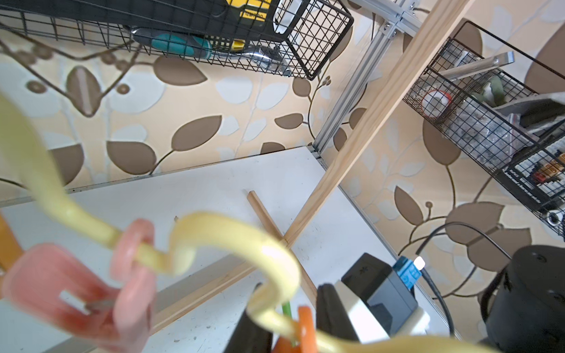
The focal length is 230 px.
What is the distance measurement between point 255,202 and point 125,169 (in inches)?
10.23

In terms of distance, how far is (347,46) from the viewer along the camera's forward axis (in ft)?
1.788

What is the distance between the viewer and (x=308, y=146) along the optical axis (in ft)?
2.572

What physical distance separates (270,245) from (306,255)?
0.467 meters

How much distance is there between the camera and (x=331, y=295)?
8.6 centimetres

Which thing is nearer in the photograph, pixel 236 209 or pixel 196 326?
pixel 196 326

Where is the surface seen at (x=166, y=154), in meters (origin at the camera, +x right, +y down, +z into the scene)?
(-0.238, -0.045, 0.489)

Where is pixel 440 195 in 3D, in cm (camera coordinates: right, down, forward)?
(40.1, 4.6, 56.4)

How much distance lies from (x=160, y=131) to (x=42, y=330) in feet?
0.976

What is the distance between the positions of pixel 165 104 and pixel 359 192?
59.1 cm

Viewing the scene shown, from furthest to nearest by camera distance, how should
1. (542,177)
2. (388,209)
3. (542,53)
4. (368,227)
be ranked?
(388,209)
(368,227)
(542,53)
(542,177)

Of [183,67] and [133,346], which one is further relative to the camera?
[183,67]

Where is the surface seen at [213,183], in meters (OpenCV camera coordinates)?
(-0.154, 0.014, 0.529)

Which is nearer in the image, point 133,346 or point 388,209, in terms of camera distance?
point 133,346

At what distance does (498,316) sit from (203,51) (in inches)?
11.30

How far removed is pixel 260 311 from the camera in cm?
7.3

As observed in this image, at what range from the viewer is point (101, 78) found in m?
0.331

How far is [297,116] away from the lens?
2.117ft

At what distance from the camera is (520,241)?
0.463 m

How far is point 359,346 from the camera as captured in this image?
0.064m

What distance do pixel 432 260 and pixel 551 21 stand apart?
0.531 metres

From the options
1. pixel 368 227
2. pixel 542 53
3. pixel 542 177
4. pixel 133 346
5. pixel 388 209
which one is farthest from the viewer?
pixel 388 209

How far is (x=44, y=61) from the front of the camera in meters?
0.288
